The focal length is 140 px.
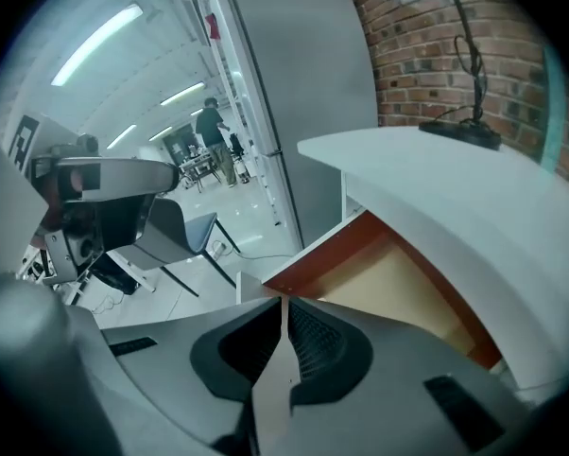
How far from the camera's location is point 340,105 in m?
0.425

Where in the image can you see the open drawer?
(403, 285)

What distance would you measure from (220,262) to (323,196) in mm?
998

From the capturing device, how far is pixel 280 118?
41.9 centimetres

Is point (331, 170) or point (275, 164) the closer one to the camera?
point (275, 164)

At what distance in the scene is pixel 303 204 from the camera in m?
0.649

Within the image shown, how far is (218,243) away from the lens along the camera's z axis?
4.243ft

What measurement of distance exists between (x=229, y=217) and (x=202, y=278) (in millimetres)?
811

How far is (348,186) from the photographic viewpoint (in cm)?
20.2

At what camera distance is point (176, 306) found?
977 millimetres

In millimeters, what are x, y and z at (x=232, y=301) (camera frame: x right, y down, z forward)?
(-367, 521, 924)

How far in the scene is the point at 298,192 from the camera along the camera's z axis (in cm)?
60.5

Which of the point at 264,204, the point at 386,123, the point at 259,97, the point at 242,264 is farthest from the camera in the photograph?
the point at 264,204

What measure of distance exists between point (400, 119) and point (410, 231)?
0.678m

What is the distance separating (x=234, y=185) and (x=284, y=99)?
2.328 m

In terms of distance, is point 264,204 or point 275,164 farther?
point 264,204

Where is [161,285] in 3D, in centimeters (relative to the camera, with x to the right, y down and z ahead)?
(-132.5, 61.5, 120.1)

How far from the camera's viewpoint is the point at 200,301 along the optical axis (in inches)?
38.37
